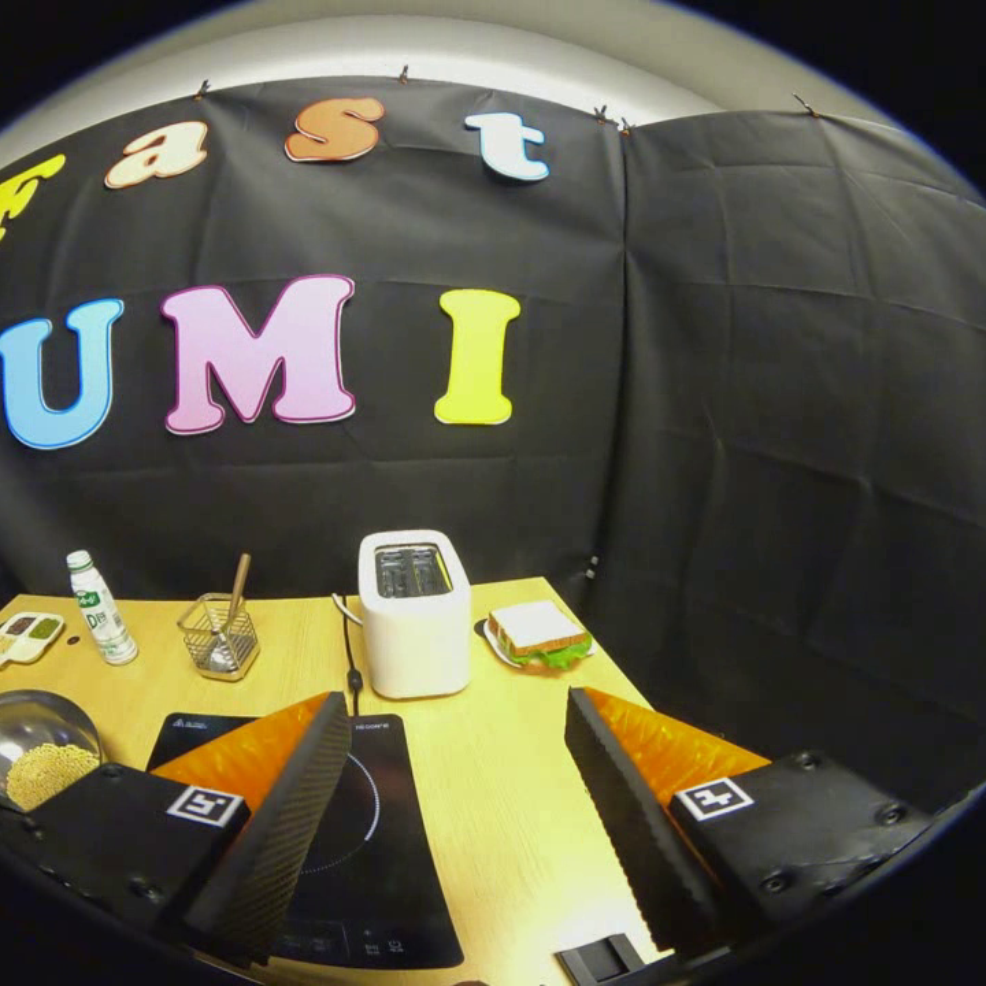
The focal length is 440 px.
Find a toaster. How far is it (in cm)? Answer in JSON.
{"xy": [412, 573], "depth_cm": 53.5}
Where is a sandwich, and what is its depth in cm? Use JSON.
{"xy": [534, 631], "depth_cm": 55.6}
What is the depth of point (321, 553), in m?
0.884
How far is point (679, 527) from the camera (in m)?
0.867
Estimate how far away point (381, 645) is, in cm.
45.5
